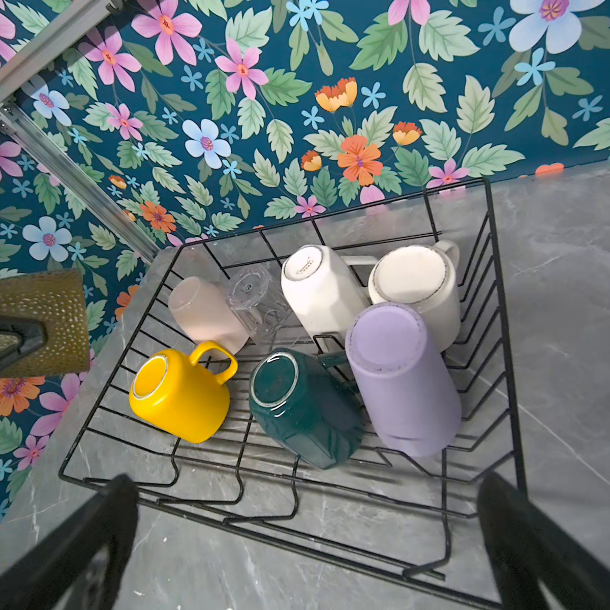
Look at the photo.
**Question:** Measure how far the lilac tumbler at pixel [401, 375] is from the gripper's fingertips.
**Answer:** About 6.1 inches.

